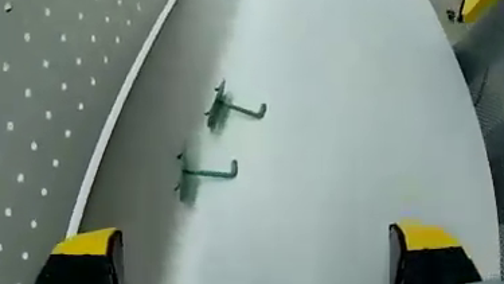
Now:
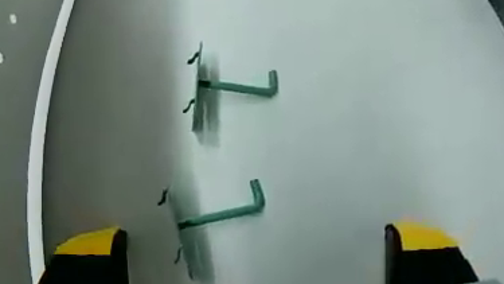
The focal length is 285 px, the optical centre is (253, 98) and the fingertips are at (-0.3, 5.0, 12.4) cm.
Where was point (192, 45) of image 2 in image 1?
[218, 80]
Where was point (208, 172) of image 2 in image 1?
[210, 150]
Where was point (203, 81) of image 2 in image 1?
[220, 100]
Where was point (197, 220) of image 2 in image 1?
[194, 171]
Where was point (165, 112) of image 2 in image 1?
[193, 112]
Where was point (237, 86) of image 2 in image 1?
[240, 108]
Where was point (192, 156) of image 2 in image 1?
[203, 140]
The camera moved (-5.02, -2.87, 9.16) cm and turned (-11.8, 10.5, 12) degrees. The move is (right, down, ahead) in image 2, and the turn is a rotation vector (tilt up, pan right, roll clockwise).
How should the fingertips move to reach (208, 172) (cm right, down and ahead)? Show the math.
Same point in image 1: (210, 150)
Lens distortion: small
Corrected for the turn = (210, 150) rotated by (11.8, -10.5, -12) degrees = (162, 105)
Shift in y = 105 - 172 = -67 px
Pixels from centre = 105 - 98 = 7 px
Depth = (focal length * move down - pixels from centre * move ahead) / shift = (285 * (-2.87) - 7 * 9.16) / (-67) = (-817.95 - 64.12) / (-67) = -882.07 / (-67) = 13.2 cm
Right of the camera = (x - centre x) * depth / focal length = (208 - 253) * 13.2 / 285 = -2.1 cm
Down from the camera = (y - centre y) * depth / focal length = (172 - 98) * 13.2 / 285 = 3.4 cm
Offset = (right, down, depth) - fingertips = (-2.1, 3.4, 13.2) - (-0.3, 5.0, 12.4) = (-1.8, -1.6, 0.8) cm
Between the fingers? maybe
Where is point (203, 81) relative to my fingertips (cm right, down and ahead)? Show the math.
Same point in image 1: (220, 100)
Lens distortion: small
Corrected for the turn = (220, 100) rotated by (11.8, -10.5, -12) degrees = (159, 53)
Shift in x = 159 - 203 = -44 px
Pixels from centre = 159 - 253 = -94 px
Depth = (focal length * move right - pixels from centre * move ahead) / shift = (285 * (-5.02) - (-94) * 9.16) / (-44) = (-1430.7 - (-861.04)) / (-44) = -569.66 / (-44) = 12.9 cm
Right of the camera = (x - centre x) * depth / focal length = (203 - 253) * 12.9 / 285 = -2.3 cm
Down from the camera = (y - centre y) * depth / focal length = (81 - 98) * 12.9 / 285 = -0.8 cm
Offset = (right, down, depth) - fingertips = (-2.3, -0.8, 12.9) - (-0.3, 5.0, 12.4) = (-2.0, -5.8, 0.5) cm
Between the fingers? no
